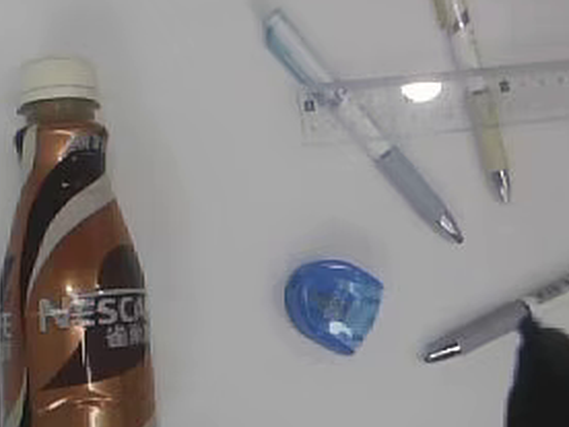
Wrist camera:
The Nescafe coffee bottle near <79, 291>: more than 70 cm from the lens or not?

No

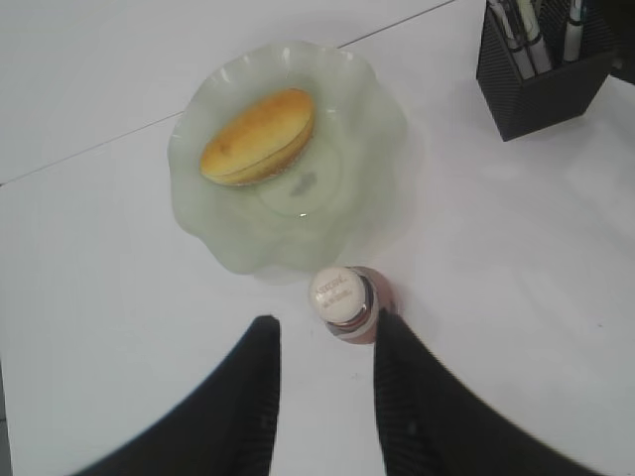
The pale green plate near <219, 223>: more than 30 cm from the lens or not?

Yes

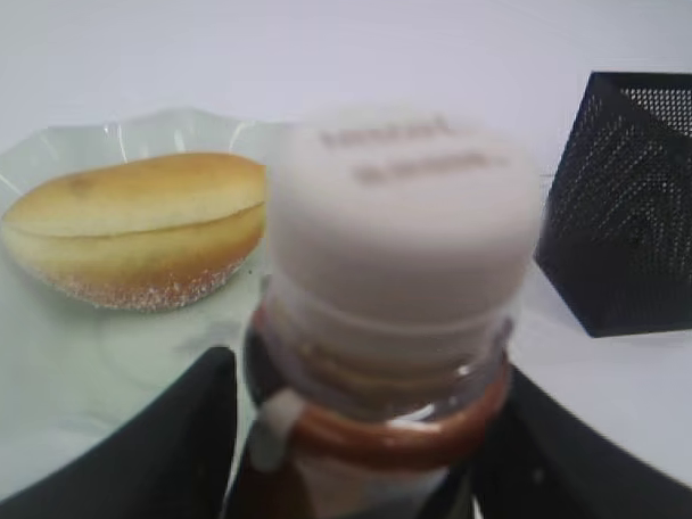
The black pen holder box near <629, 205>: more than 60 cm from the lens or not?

No

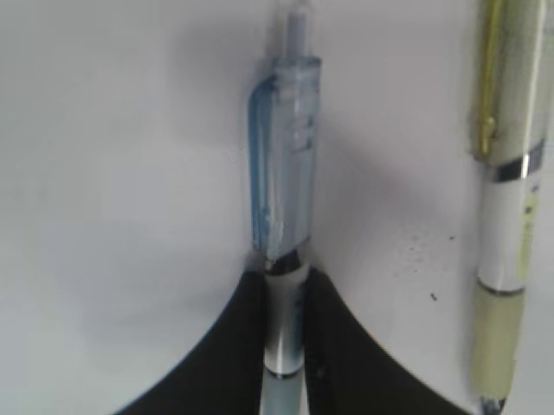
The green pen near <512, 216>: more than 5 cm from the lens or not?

Yes

